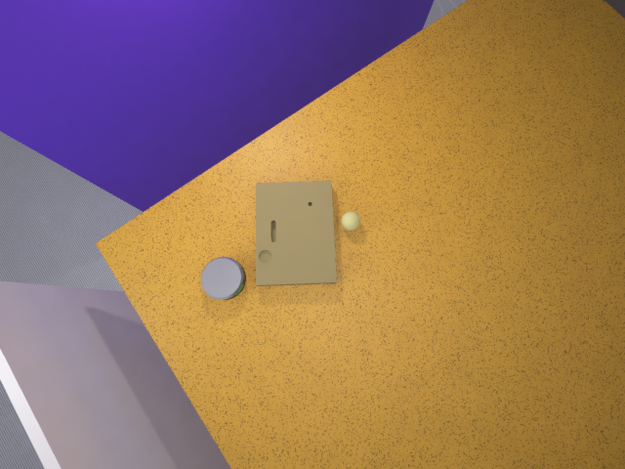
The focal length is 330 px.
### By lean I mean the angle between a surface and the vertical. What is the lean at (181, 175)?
0°

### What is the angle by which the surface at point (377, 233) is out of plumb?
90°

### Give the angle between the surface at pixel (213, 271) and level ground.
0°

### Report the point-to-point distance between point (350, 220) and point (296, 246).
12 centimetres

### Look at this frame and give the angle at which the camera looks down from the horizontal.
78°

